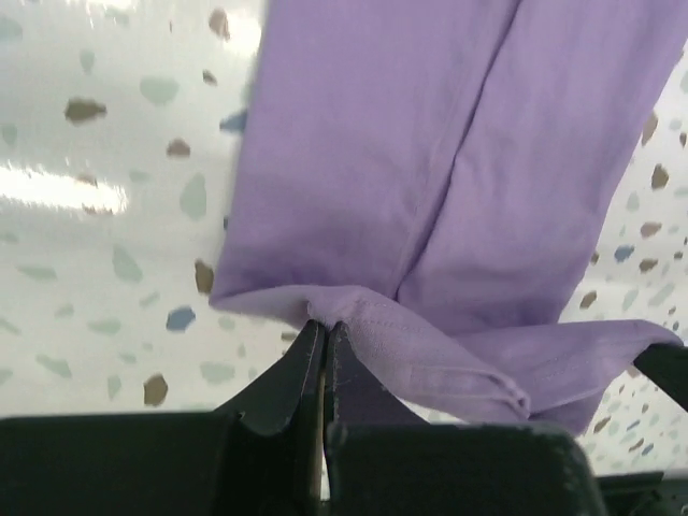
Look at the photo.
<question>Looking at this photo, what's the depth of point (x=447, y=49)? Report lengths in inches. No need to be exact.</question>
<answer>8 inches or so.</answer>
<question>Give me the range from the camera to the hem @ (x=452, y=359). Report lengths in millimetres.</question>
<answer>The hem @ (x=452, y=359) sits about 171 millimetres away.</answer>
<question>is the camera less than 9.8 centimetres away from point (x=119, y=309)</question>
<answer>nope</answer>
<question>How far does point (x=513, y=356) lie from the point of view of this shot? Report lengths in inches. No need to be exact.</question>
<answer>Approximately 8 inches.</answer>
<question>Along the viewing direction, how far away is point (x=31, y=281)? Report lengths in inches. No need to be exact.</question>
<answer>It's roughly 7 inches from the lens.</answer>
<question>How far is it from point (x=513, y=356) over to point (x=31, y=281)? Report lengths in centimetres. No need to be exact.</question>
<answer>Best guess: 23 centimetres.</answer>
